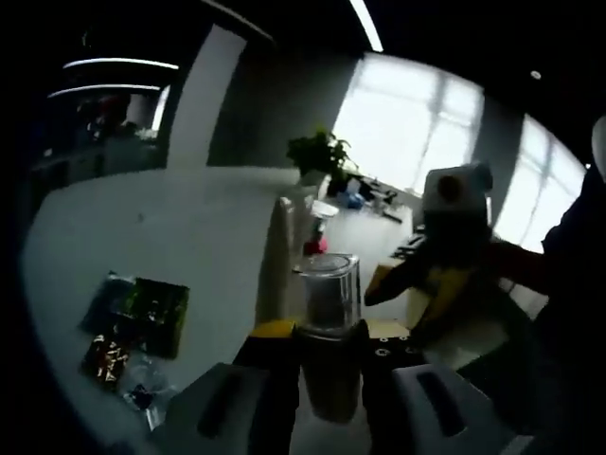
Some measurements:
> Given the spot at pixel (226,316) and the spot at pixel (273,257), return the one farther from the camera.
the spot at pixel (226,316)
> Tell me how far into the scene the spot at pixel (332,103) sits, measured from the camera. Give it in centimetres. A rough figure will do. Say it as you would aloud.
two hundred twenty-two centimetres
> distance from the spot at pixel (201,325) to the spot at pixel (185,299) (centimetres)? A rough figure will do. Say it as you would aloud.
five centimetres
> Which is more close to camera, the spot at pixel (236,187) or the spot at pixel (340,149)?
the spot at pixel (236,187)
> Estimate, in the real 3D scene, the distance from the spot at pixel (273,257) to the spot at pixel (236,187). Give it in centimetres. A rough figure will do. Say it as you would aloud.
seventy-four centimetres
> distance the spot at pixel (226,316) and the spot at pixel (340,149)
Give it in centimetres. A rough figure will do. Say it as you would aloud.
one hundred two centimetres
